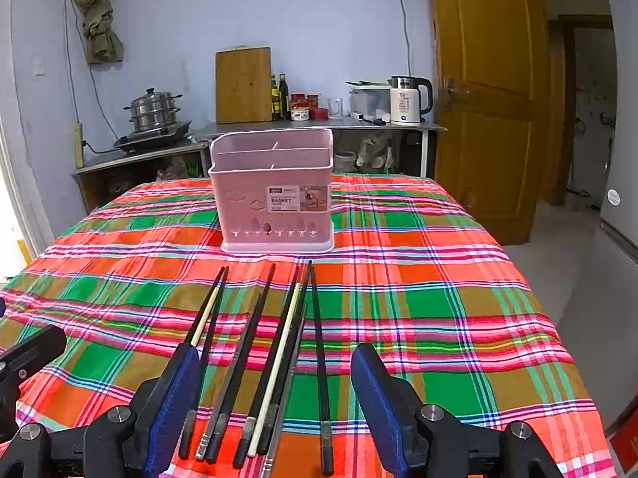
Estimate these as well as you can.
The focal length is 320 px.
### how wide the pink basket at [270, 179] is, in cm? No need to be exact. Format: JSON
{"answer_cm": 14}

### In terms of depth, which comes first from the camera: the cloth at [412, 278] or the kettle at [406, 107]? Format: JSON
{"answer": "cloth"}

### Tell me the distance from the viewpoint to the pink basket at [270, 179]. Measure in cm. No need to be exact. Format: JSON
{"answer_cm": 36}

